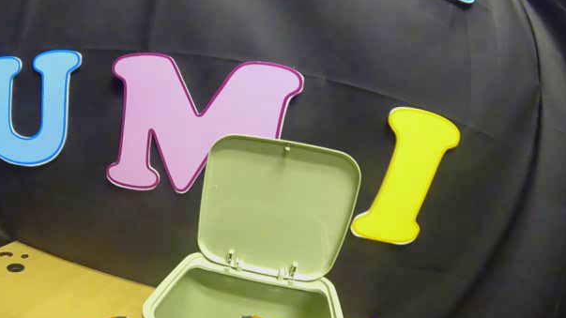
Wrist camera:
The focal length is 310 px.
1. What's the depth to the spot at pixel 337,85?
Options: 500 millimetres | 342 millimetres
500 millimetres
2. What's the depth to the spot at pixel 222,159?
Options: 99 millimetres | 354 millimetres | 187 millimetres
354 millimetres
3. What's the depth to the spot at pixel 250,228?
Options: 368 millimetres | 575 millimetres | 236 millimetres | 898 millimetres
368 millimetres
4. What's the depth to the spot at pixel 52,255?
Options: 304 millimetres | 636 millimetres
636 millimetres
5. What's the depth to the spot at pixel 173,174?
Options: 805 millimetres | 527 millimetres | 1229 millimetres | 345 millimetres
527 millimetres
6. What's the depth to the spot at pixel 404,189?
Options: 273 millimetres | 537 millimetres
537 millimetres
